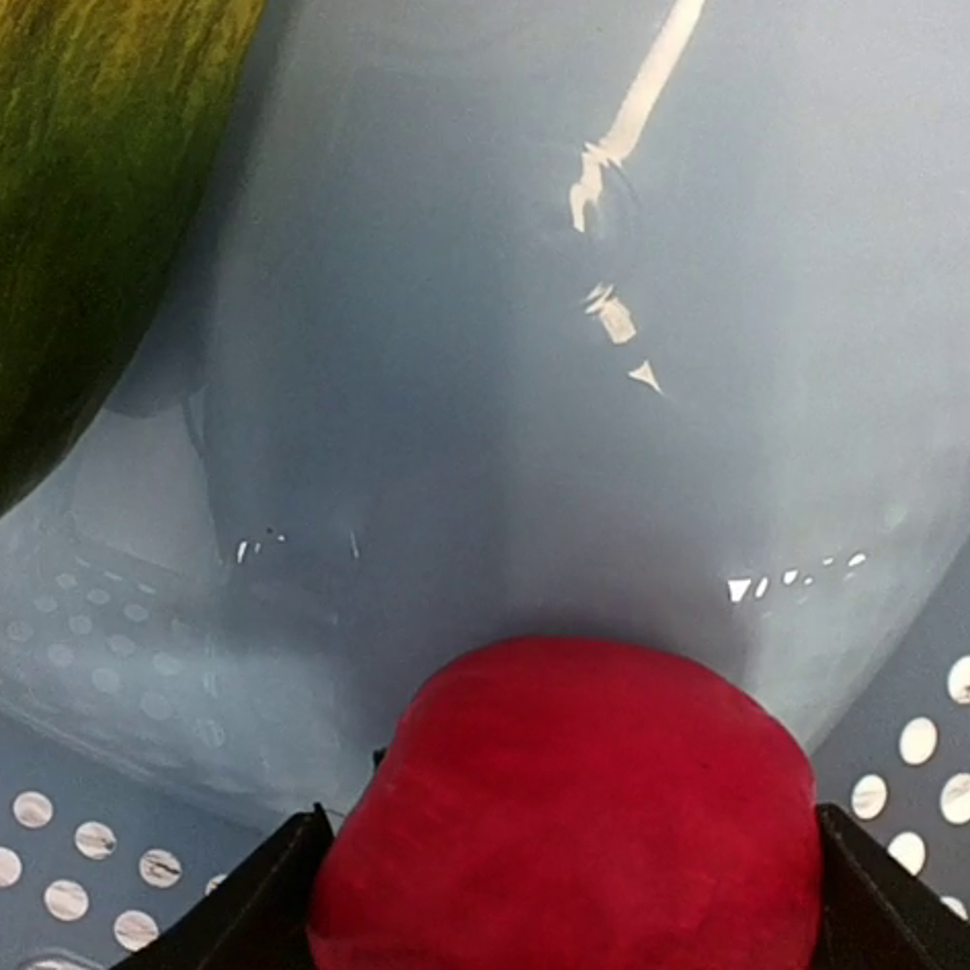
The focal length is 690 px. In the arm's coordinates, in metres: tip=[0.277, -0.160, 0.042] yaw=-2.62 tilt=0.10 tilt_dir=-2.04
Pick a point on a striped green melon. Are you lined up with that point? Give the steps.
Striped green melon: at (60, 113)
Spot straight below the gripper: (549, 711)
Gap right in the image ≈ -0.042 m
Gap up in the image ≈ 0.099 m
Image right, in the arm's axes = (cos(yaw), sin(yaw)) = (cos(-2.62), sin(-2.62)) = (-0.867, -0.498)
Image up, in the arm's axes = (-sin(yaw), cos(yaw)) = (0.498, -0.867)
Move = gap right × image right + gap up × image up = -0.042 × (-0.867, -0.498) + 0.099 × (0.498, -0.867) = (0.086, -0.065) m
Goal = tip + move = (0.277, -0.160) + (0.086, -0.065) = (0.363, -0.225) m
Length of the move = √(0.086² + (-0.065)²) = 0.108 m
Lined up (within 0.02 m)? 0.108 ≥ 0.02, so no
